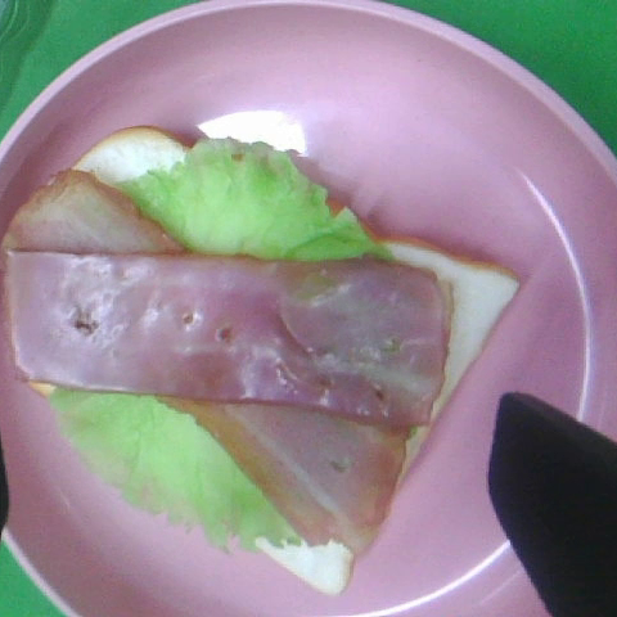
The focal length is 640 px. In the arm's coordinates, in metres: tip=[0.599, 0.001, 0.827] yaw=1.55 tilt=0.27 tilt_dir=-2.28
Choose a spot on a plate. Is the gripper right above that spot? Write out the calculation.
Plate: at (424, 129)
Going straight down, the gripper lands at: (276, 354)
Offset right in the picture ≈ 0.039 m
Offset up in the picture ≈ 0.063 m
Picture right, in the arm's axes = (cos(yaw), sin(yaw)) = (cos(1.55), sin(1.55)) = (0.021, 1.000)
Picture up, in the arm's axes = (-sin(yaw), cos(yaw)) = (-1.000, 0.021)
Move = offset right · picture right + offset up · picture up = 0.039 · (0.021, 1.000) + 0.063 · (-1.000, 0.021) = (-0.062, 0.040) m
Goal = tip + move = (0.599, 0.001) + (-0.062, 0.040) = (0.537, 0.041) m
Length of the move = √((-0.062)² + 0.040²) = 0.074 m
Lined up (within 0.02 m)? 0.074 ≥ 0.02, so no
